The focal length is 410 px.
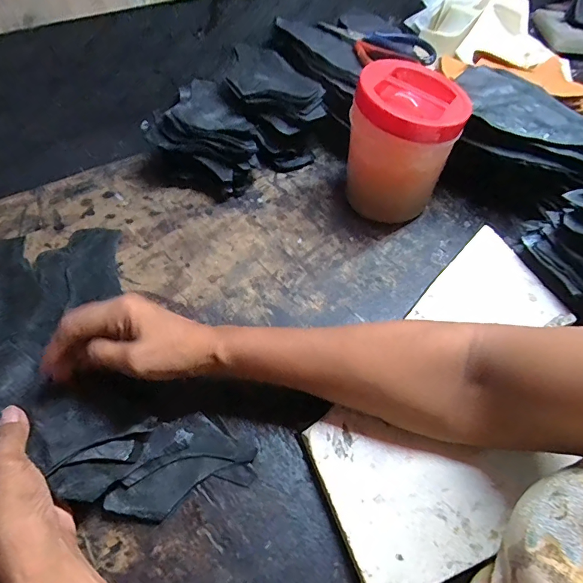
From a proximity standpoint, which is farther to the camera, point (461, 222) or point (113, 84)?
point (113, 84)

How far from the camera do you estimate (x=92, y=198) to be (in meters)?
0.537

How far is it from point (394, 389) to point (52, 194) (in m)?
0.501

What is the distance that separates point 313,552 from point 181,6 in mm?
640

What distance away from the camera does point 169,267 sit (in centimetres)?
47.1

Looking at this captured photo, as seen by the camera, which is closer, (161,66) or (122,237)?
(122,237)

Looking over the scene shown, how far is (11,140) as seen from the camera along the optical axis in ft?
1.810

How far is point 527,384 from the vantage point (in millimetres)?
265

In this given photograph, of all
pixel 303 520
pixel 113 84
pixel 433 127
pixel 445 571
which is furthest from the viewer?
pixel 113 84

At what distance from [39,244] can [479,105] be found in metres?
0.544

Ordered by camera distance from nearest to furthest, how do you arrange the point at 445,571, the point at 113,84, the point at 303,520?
the point at 445,571 → the point at 303,520 → the point at 113,84

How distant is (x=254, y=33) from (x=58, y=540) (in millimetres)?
652

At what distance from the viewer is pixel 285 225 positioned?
0.515 meters

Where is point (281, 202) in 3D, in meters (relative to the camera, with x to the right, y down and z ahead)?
(-0.014, -0.118, 0.539)

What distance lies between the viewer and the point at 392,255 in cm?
48.6

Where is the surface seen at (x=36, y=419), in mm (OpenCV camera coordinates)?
(-203, 102, 322)

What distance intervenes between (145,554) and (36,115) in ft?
1.804

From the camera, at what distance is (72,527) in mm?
290

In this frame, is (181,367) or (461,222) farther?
(461,222)

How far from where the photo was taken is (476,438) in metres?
0.307

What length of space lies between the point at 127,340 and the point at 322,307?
0.209 meters

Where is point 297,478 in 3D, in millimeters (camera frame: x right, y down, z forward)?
(5, 156, 337)

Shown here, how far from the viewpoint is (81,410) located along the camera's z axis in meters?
0.332
